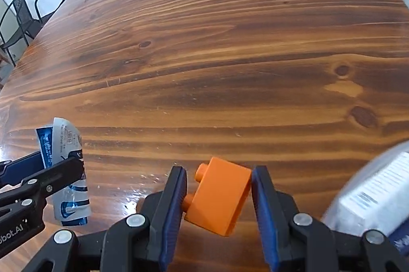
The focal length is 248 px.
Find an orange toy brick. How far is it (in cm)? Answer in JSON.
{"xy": [221, 200], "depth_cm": 10.0}
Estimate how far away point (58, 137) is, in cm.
15.3
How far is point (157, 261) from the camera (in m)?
0.064
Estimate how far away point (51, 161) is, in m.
0.152
